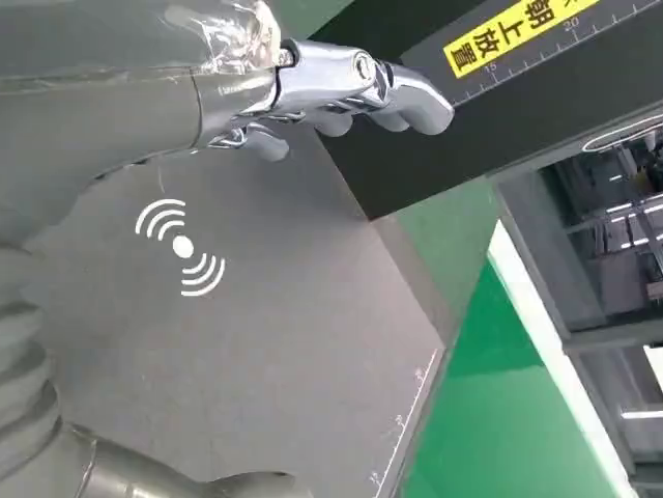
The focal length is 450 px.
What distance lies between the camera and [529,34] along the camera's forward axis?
25.1cm

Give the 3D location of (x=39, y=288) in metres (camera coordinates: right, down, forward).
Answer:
(-0.113, 0.016, 0.175)

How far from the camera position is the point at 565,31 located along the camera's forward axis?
243mm

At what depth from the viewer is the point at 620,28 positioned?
231 mm

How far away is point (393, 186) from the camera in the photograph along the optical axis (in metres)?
0.34

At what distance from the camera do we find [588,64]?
0.804ft

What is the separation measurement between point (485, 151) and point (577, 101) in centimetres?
6.1

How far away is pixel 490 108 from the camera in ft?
0.92

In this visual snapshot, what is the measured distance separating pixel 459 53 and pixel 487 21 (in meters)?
0.02

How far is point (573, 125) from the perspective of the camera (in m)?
0.26

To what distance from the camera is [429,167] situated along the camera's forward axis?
1.048ft

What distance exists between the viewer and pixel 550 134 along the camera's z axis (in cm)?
27.1

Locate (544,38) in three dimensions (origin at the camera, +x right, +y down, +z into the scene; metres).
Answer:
(0.122, -0.121, 0.249)

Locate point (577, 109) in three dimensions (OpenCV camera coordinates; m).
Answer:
(0.147, -0.083, 0.258)
